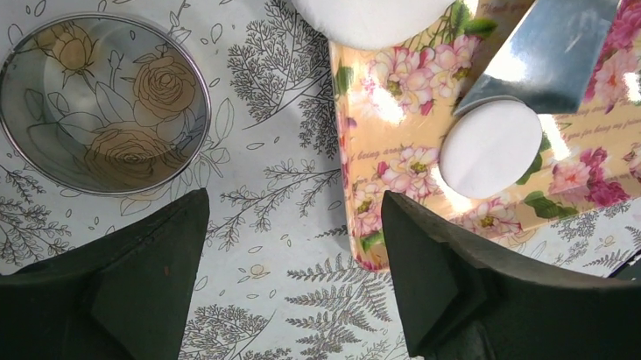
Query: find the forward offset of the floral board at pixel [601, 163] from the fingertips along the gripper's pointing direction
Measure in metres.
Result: about 0.076 metres
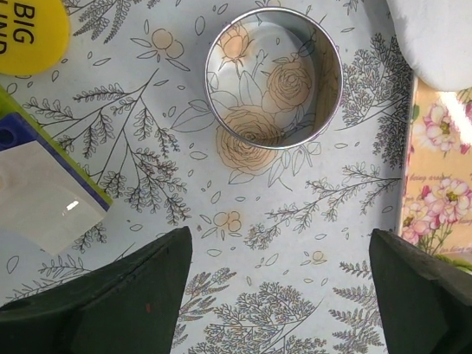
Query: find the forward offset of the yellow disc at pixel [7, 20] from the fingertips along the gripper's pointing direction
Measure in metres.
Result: about 0.092 metres
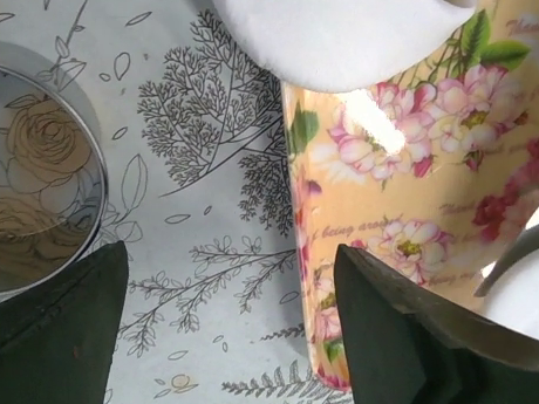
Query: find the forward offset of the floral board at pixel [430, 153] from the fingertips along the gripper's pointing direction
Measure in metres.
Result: about 0.051 metres
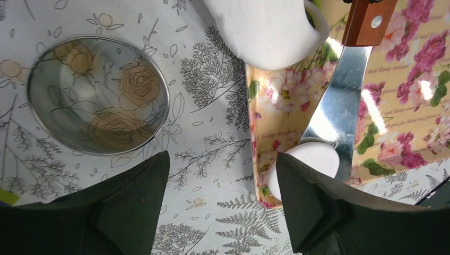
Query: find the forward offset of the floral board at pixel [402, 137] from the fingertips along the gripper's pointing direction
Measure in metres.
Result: about 0.067 metres
